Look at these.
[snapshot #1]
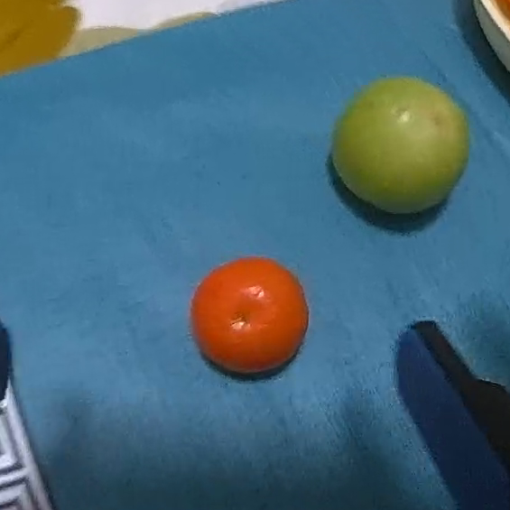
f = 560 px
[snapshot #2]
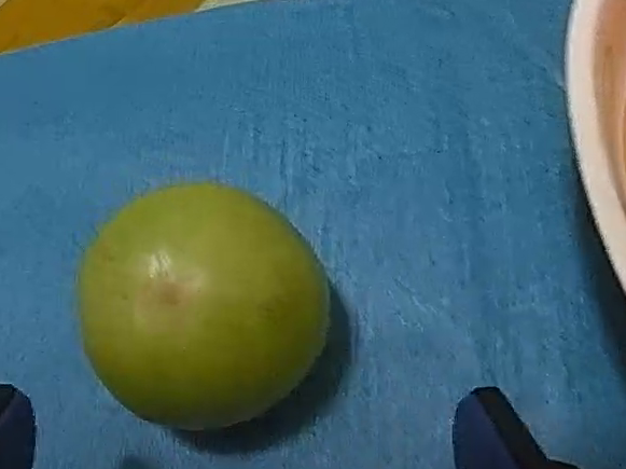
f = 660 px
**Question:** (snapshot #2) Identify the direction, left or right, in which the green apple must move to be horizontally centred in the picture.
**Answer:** right

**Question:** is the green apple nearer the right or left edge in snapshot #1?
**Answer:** right

